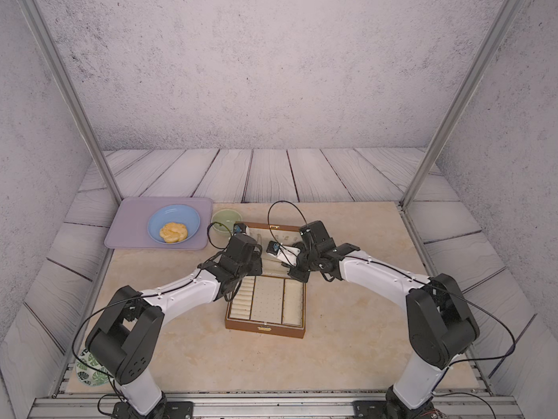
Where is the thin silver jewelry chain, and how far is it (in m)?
(186, 328), 0.903 m
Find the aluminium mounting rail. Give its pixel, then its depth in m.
(312, 417), 0.758 m
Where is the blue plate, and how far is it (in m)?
(171, 212), 1.190 m
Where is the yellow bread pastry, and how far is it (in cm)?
(172, 232), 109.6 cm
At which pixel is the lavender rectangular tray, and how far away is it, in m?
(136, 212), 1.208 m
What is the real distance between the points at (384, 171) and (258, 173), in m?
0.48
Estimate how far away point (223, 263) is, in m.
0.71
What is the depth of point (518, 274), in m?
0.76
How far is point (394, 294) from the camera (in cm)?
53.9
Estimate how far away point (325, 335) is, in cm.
88.8
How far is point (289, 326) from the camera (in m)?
0.84
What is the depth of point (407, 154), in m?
1.10
